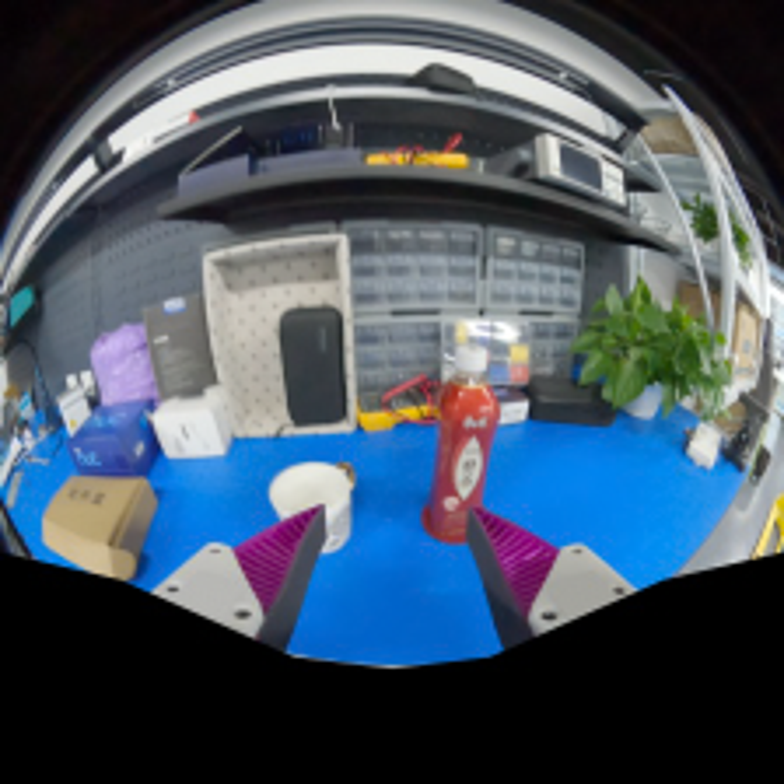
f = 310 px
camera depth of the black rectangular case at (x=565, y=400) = 54.1 cm
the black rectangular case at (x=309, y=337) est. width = 9.8 cm
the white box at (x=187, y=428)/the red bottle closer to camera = the red bottle
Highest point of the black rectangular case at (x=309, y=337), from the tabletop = 22.1 cm
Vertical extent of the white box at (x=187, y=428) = 9.4 cm
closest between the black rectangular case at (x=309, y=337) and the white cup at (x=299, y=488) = the white cup
